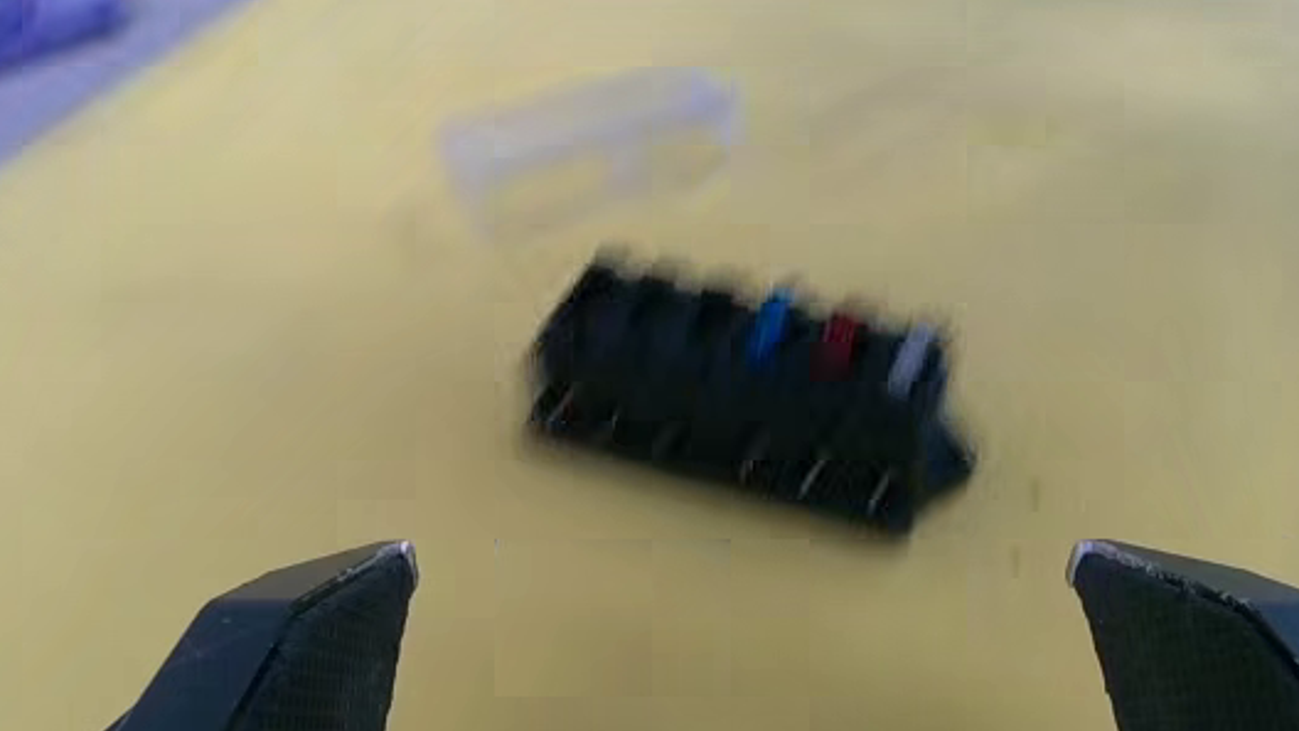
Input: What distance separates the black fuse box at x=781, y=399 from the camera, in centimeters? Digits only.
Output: 20.6
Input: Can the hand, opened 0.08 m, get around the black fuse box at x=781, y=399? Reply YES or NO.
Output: YES
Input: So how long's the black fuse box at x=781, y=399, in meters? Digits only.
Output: 0.101
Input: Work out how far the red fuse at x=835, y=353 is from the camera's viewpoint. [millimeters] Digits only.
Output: 210
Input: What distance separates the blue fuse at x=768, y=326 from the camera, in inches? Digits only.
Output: 8.5
